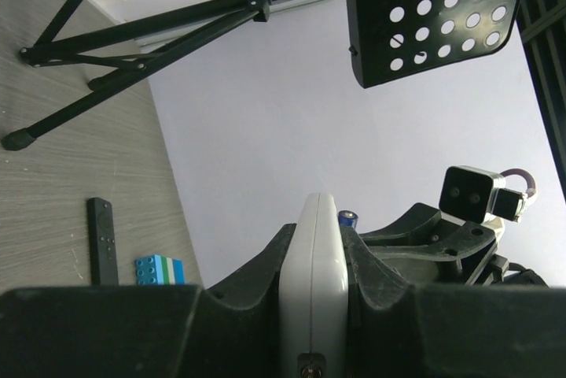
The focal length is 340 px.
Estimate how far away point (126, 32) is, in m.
0.41
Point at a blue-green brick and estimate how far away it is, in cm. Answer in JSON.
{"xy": [159, 269], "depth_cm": 54.0}
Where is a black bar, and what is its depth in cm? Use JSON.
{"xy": [102, 240], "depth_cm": 45.0}
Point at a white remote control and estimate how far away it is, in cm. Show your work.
Position in the image: (314, 268)
Endpoints: (279, 285), (347, 285)
Size in the image = 347 − 279 = 68 px
Actual size ≈ 1.6 cm
Depth = focal length × actual size / size in the image = 340 × 1.6 / 68 = 8.0 cm
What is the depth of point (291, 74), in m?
0.83
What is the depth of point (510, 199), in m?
0.26
